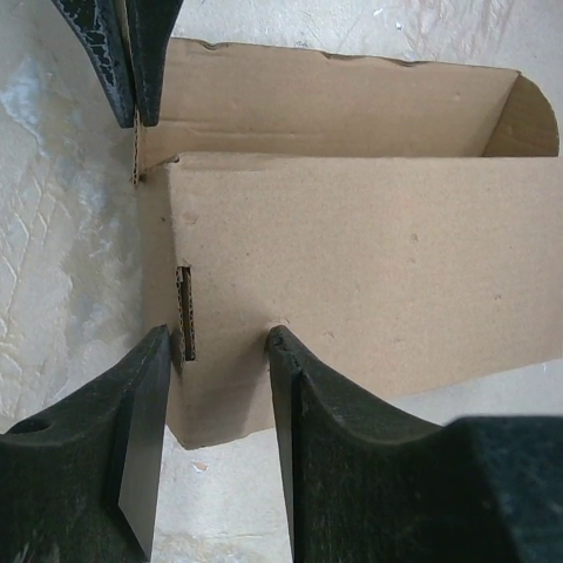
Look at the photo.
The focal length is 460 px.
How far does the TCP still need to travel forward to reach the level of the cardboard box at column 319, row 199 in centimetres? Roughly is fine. 3cm
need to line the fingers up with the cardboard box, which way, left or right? right
